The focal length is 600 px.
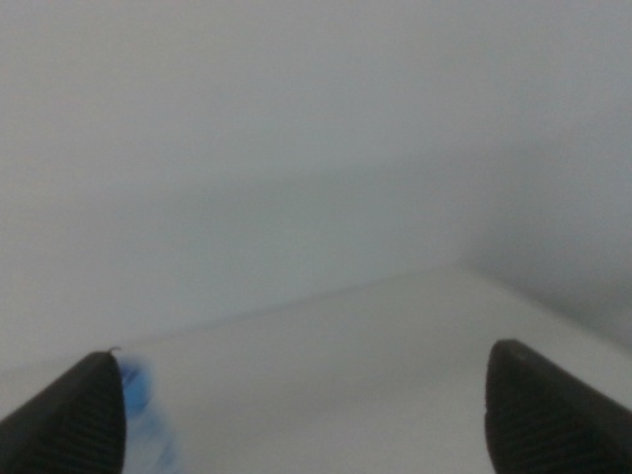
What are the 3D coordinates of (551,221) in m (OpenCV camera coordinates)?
(0.350, -0.023, 0.915)

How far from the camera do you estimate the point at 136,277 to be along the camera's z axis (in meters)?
0.593

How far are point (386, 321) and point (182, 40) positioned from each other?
0.395m

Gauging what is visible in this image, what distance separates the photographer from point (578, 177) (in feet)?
2.824

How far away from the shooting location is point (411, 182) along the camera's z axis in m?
0.766

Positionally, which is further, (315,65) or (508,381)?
(315,65)

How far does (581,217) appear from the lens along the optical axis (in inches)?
34.26

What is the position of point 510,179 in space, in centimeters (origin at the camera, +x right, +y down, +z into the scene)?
(28.0, -8.3, 88.1)

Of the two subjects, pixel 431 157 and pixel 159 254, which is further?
pixel 431 157

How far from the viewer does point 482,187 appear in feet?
2.795

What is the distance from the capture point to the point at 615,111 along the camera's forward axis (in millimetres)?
797

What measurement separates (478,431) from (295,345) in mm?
209

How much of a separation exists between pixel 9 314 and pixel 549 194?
0.740 metres

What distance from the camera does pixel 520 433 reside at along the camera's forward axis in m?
0.105

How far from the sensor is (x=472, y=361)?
65.8 centimetres

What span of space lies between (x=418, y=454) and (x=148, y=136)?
0.372m

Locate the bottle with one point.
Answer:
[144,398]

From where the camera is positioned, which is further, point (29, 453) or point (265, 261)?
point (265, 261)
